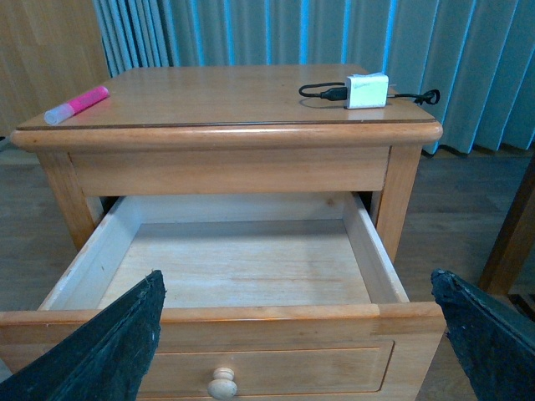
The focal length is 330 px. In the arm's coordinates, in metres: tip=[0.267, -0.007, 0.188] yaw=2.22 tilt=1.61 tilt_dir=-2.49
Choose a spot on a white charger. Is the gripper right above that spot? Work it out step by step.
White charger: at (369, 90)
Where the gripper would land: (293, 390)
Error right in the image ≈ 0.112 m
Error up in the image ≈ 0.343 m
Image right, in the arm's axes = (cos(yaw), sin(yaw)) = (cos(2.22), sin(2.22)) = (-0.605, 0.797)
Image up, in the arm's axes = (-sin(yaw), cos(yaw)) = (-0.797, -0.605)
Move = error right × image right + error up × image up = 0.112 × (-0.605, 0.797) + 0.343 × (-0.797, -0.605) = (-0.341, -0.118) m
New position = tip + move = (0.267, -0.007) + (-0.341, -0.118) = (-0.074, -0.125) m
Length of the move = √((-0.341)² + (-0.118)²) = 0.361 m
Lined up (within 0.02 m)? 0.361 ≥ 0.02, so no
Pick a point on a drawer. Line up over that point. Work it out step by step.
Drawer: at (250, 316)
Where the gripper would land: (293, 390)
Error right in the image ≈ -0.026 m
Error up in the image ≈ 0.108 m
Image right, in the arm's axes = (cos(yaw), sin(yaw)) = (cos(2.22), sin(2.22)) = (-0.605, 0.797)
Image up, in the arm's axes = (-sin(yaw), cos(yaw)) = (-0.797, -0.605)
Move = error right × image right + error up × image up = -0.026 × (-0.605, 0.797) + 0.108 × (-0.797, -0.605) = (-0.070, -0.086) m
New position = tip + move = (0.267, -0.007) + (-0.070, -0.086) = (0.197, -0.093) m
Length of the move = √((-0.070)² + (-0.086)²) = 0.111 m
Lined up before moving (within 0.02 m)? 0.111 ≥ 0.02, so no
